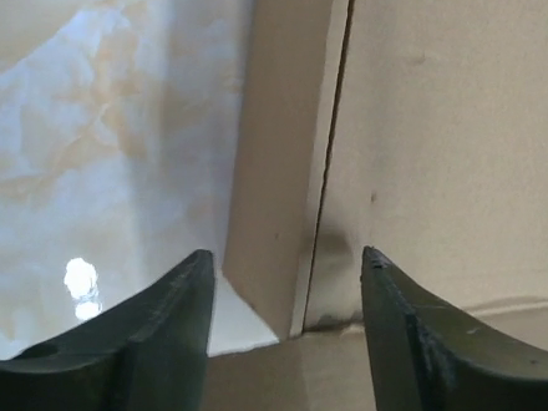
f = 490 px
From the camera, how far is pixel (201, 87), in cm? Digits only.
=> 18.0
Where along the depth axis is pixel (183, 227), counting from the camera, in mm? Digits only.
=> 192
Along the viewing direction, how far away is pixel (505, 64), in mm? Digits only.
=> 171
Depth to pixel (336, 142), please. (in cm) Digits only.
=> 15.0
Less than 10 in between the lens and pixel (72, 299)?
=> Yes.
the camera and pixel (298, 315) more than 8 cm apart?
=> Yes.
